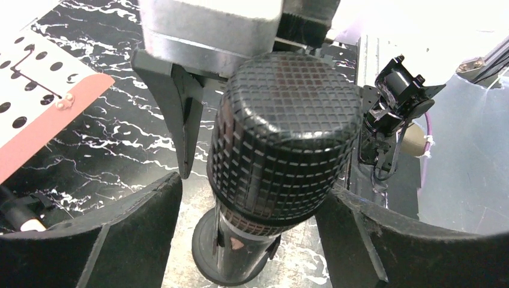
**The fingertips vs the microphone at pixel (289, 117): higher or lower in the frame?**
lower

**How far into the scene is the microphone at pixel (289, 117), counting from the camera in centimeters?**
6.2 centimeters

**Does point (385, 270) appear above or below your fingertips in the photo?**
below

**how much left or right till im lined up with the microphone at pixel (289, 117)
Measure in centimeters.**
1.2 centimeters right

